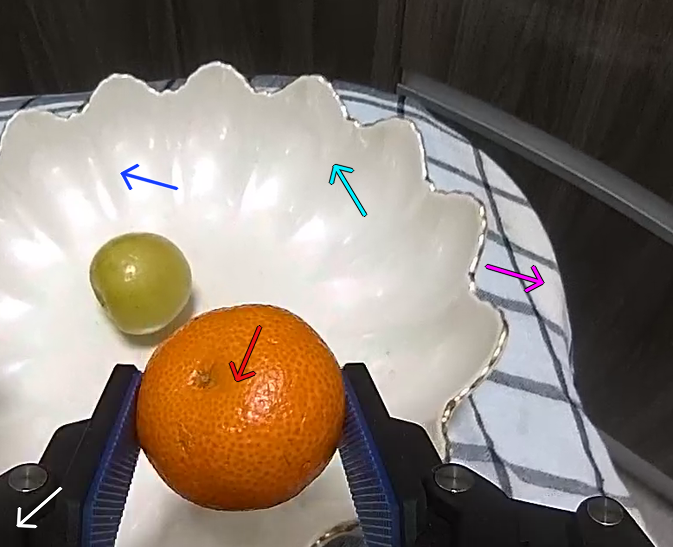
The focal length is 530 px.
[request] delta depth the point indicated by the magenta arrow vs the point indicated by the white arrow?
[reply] The point indicated by the magenta arrow sits 23.8 centimeters further back.
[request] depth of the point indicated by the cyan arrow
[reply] It's roughly 28.7 centimeters from the lens.
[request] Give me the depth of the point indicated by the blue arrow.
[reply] Estimated at 29.5 centimeters.
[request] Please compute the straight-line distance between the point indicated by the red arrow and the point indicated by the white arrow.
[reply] That's roughly 4.9 centimeters.
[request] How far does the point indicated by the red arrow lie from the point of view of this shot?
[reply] It's about 9.9 centimeters away.
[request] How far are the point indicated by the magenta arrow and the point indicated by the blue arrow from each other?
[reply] Approximately 25.7 centimeters.
